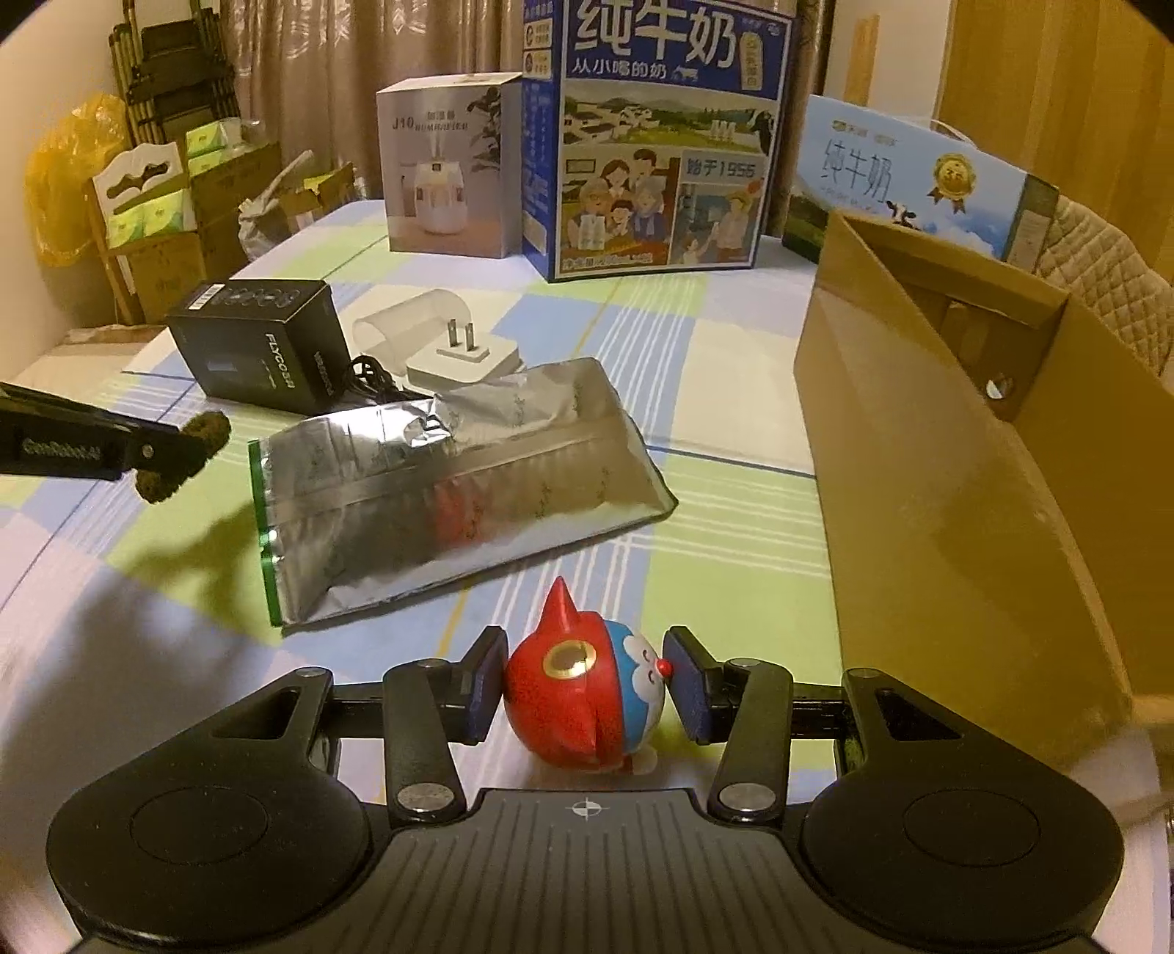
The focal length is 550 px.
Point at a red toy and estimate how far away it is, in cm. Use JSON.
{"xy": [585, 680], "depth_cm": 11.5}
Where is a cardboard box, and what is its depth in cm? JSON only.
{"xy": [650, 107], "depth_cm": 36.3}
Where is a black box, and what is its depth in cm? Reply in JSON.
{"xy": [266, 343], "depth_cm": 27.7}
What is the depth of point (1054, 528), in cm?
8.9
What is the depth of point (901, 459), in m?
0.18
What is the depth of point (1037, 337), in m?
0.30
